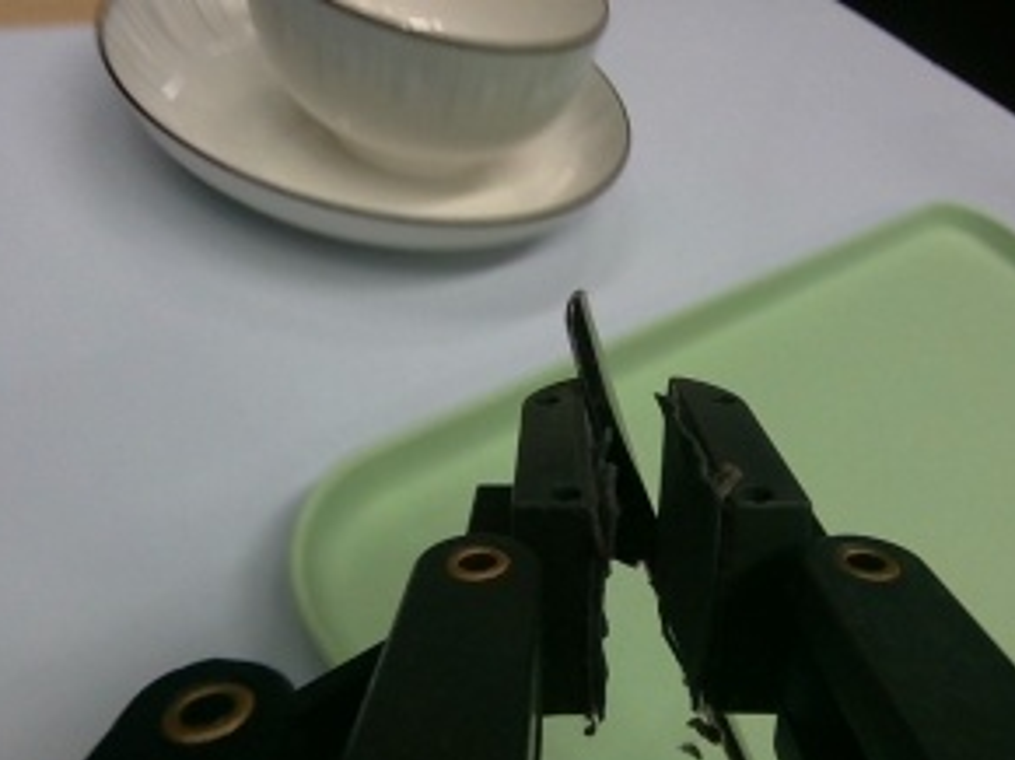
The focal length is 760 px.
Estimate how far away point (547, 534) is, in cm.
7.8
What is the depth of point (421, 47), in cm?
20.4
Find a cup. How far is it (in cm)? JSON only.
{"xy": [425, 61], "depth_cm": 20.7}
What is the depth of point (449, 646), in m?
0.061
